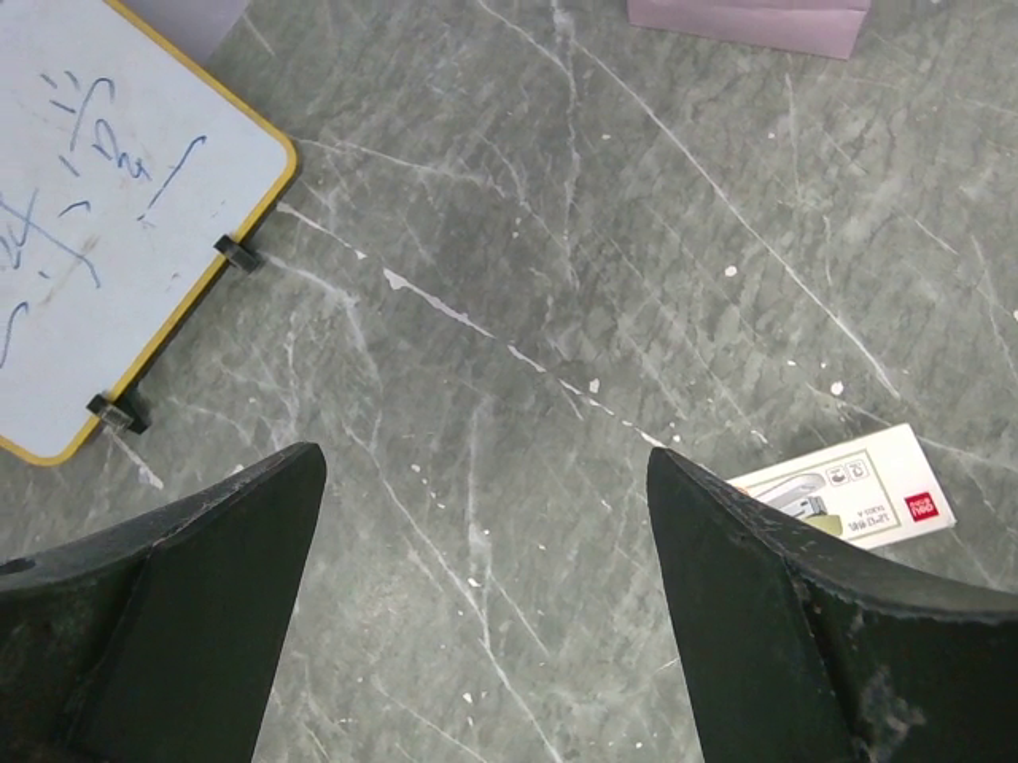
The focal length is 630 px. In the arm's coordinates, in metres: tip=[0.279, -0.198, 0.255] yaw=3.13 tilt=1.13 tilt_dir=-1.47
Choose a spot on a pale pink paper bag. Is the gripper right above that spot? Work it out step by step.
Pale pink paper bag: at (821, 27)
Spot straight below the gripper: (604, 512)
Offset right in the image: about 0.148 m
Offset up in the image: about 0.296 m
Image right, in the arm's axes = (cos(yaw), sin(yaw)) = (cos(3.13), sin(3.13)) = (-1.000, 0.012)
Image up, in the arm's axes = (-sin(yaw), cos(yaw)) = (-0.012, -1.000)
Move = offset right * image right + offset up * image up = 0.148 * (-1.000, 0.012) + 0.296 * (-0.012, -1.000) = (-0.152, -0.294) m
Target = tip + move = (0.279, -0.198) + (-0.152, -0.294) = (0.127, -0.492) m
Length of the move = sqrt((-0.152)^2 + (-0.294)^2) = 0.331 m
Lined up (within 0.02 m)? 0.331 >= 0.02, so no
